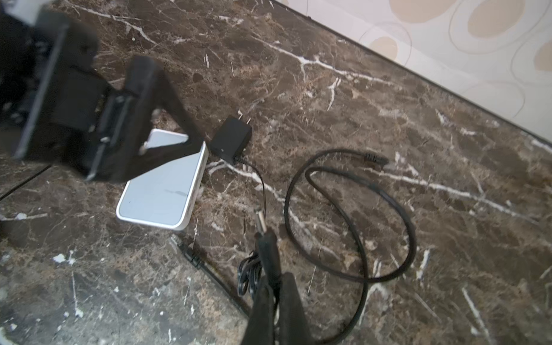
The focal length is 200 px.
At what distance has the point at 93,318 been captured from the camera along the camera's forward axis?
19.6 cm

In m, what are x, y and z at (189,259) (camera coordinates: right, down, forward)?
(-0.091, 0.085, 0.212)

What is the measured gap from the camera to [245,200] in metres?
0.253

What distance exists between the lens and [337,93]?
0.331m

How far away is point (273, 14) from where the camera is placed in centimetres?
37.7

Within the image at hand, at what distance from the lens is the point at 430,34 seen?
0.350 m

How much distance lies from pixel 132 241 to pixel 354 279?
0.247m

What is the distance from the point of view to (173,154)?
0.495 ft

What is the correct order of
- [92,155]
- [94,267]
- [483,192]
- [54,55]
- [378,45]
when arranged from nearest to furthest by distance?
[54,55] → [92,155] → [94,267] → [483,192] → [378,45]

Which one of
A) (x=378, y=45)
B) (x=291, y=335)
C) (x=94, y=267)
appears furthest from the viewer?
(x=378, y=45)

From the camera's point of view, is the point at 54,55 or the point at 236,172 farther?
the point at 236,172

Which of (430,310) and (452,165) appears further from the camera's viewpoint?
(452,165)

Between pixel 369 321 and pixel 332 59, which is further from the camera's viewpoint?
pixel 332 59

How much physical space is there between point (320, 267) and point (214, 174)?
16.7cm

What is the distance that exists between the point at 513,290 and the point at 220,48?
52.6 centimetres

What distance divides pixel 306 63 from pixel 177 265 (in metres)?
0.339

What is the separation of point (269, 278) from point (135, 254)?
0.205 metres

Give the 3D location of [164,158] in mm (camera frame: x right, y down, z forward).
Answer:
(-79, -10, 143)

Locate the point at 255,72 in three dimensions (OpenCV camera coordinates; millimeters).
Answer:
(-33, -152, 324)

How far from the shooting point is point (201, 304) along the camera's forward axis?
8.31 inches

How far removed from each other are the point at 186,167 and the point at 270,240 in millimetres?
187

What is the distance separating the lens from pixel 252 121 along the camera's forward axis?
0.959 feet

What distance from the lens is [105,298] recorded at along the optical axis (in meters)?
0.203
